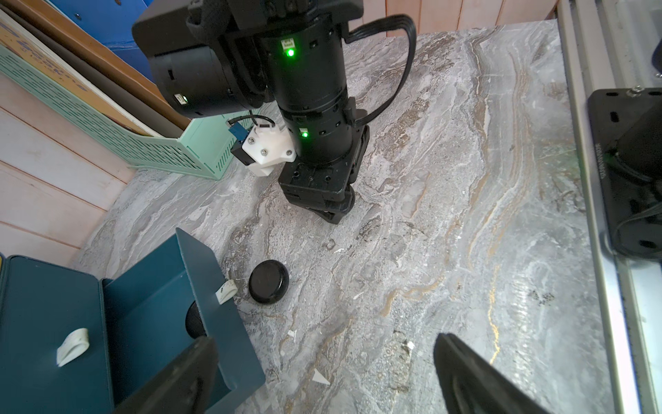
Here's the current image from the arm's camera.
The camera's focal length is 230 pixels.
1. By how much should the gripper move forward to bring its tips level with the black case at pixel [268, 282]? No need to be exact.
Depth-wise, along the approach, the black case at pixel [268, 282] lies in front of the fingers by 14 centimetres.
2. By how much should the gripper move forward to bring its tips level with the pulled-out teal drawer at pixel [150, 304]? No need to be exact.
Depth-wise, along the approach, the pulled-out teal drawer at pixel [150, 304] lies in front of the fingers by 16 centimetres.
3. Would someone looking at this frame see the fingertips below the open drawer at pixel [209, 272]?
Yes.
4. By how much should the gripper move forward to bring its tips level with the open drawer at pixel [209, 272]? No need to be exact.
Depth-wise, along the approach, the open drawer at pixel [209, 272] lies in front of the fingers by 15 centimetres.
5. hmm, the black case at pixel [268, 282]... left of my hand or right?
To bring the tool in line with the black case at pixel [268, 282], nudge it left.
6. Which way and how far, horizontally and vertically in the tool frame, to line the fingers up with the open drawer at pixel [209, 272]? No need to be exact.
To line the gripper up with the open drawer at pixel [209, 272] in its own frame, it should move 14 centimetres left and 10 centimetres down.
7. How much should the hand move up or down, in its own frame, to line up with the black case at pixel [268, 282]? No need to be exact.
The gripper's vertical error to the black case at pixel [268, 282], expressed in its own frame, is 10 centimetres down.
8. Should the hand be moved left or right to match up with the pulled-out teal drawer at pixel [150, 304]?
To reach the pulled-out teal drawer at pixel [150, 304], the hand has to go left.
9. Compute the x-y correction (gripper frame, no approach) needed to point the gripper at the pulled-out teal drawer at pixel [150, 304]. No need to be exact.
To line the gripper up with the pulled-out teal drawer at pixel [150, 304] in its own frame, it should move 23 centimetres left and 15 centimetres down.
